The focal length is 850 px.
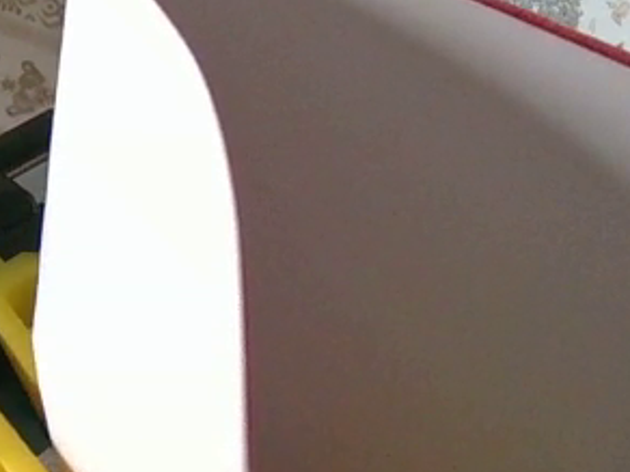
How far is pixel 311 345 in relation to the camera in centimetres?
8.8

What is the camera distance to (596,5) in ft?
1.52

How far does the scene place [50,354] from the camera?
12.6 cm

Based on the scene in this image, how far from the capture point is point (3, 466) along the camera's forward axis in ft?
0.41

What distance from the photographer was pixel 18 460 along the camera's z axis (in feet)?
0.41

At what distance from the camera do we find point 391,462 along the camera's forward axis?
9.0 cm

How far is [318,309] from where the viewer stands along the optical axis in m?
0.09

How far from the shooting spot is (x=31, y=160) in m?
0.18

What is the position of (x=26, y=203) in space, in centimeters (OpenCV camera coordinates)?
(-5.6, -0.6, 15.9)

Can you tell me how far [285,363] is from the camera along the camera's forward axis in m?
0.09
